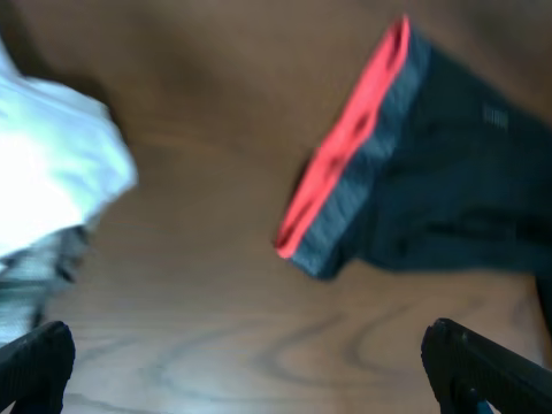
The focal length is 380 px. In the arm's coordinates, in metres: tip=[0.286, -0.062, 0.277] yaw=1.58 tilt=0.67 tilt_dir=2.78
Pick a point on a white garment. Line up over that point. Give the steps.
White garment: at (6, 161)
Spot straight below the gripper: (167, 286)
Error right in the image: about -0.118 m
Error up in the image: about 0.088 m
Image right, in the arm's axes = (cos(yaw), sin(yaw)) = (cos(1.58), sin(1.58)) = (-0.009, 1.000)
Image up, in the arm's axes = (-sin(yaw), cos(yaw)) = (-1.000, -0.009)
Move = error right * image right + error up * image up = -0.118 * (-0.009, 1.000) + 0.088 * (-1.000, -0.009) = (-0.087, -0.119) m
Target = tip + move = (0.286, -0.062) + (-0.087, -0.119) = (0.199, -0.181) m
Length of the move = sqrt((-0.087)^2 + (-0.119)^2) = 0.147 m
Lined up to begin with (within 0.02 m)? 0.147 >= 0.02, so no
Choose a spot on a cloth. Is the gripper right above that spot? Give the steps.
Cloth: at (447, 188)
Spot straight below the gripper: (167, 286)
Error right in the image: about 0.337 m
Error up in the image: about 0.120 m
Image right, in the arm's axes = (cos(yaw), sin(yaw)) = (cos(1.58), sin(1.58)) = (-0.009, 1.000)
Image up, in the arm's axes = (-sin(yaw), cos(yaw)) = (-1.000, -0.009)
Move = error right * image right + error up * image up = 0.337 * (-0.009, 1.000) + 0.120 * (-1.000, -0.009) = (-0.123, 0.336) m
Target = tip + move = (0.286, -0.062) + (-0.123, 0.336) = (0.163, 0.274) m
Length of the move = sqrt((-0.123)^2 + 0.336^2) = 0.358 m
Lined up (within 0.02 m)? 0.358 >= 0.02, so no
